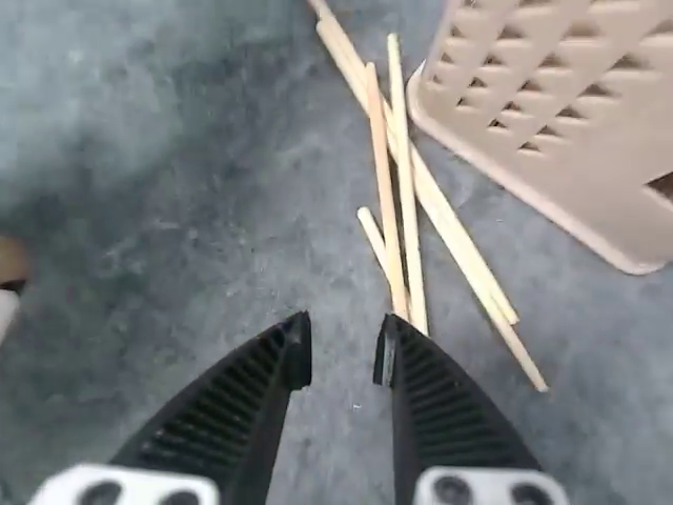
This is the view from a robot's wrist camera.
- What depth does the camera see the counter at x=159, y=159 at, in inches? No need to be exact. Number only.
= 9
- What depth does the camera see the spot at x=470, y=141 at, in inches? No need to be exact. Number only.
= 8
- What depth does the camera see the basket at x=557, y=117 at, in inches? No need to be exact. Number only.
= 7
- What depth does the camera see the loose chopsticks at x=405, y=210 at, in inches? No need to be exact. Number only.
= 8
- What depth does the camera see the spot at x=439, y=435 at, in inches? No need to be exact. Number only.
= 3
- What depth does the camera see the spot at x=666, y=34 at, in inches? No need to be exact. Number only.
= 5
